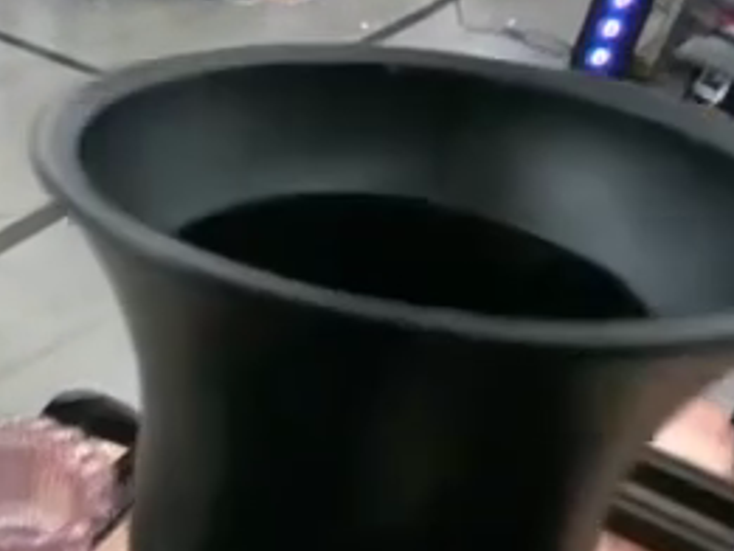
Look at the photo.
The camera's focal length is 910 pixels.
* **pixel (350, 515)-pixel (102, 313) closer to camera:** pixel (350, 515)
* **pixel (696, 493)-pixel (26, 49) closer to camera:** pixel (696, 493)
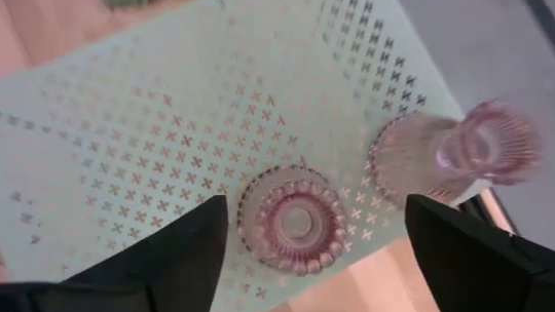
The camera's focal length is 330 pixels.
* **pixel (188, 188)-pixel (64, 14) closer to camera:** pixel (188, 188)
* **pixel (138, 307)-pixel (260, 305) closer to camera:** pixel (138, 307)
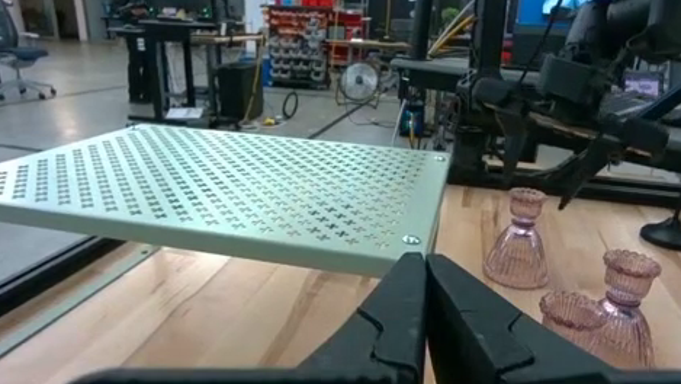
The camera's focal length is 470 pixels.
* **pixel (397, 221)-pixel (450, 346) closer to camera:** pixel (450, 346)
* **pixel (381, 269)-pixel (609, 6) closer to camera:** pixel (381, 269)
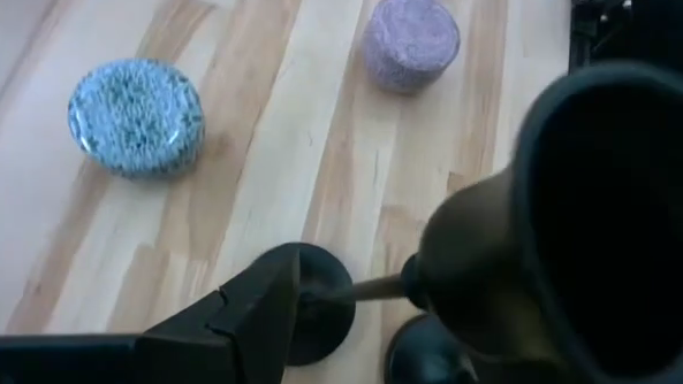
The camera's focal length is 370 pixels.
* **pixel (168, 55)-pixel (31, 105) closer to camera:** pixel (31, 105)
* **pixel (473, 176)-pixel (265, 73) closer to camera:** pixel (265, 73)
